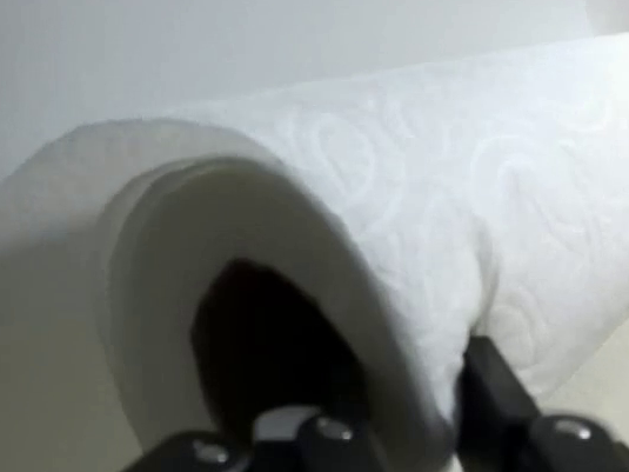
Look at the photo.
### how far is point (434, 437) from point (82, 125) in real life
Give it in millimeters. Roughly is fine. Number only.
130

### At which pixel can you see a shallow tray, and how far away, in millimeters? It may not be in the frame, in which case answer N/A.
N/A

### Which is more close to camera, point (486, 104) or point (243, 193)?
point (243, 193)

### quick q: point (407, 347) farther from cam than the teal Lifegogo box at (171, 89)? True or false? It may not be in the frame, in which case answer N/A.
N/A

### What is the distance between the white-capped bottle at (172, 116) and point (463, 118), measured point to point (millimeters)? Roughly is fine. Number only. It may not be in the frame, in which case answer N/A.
N/A

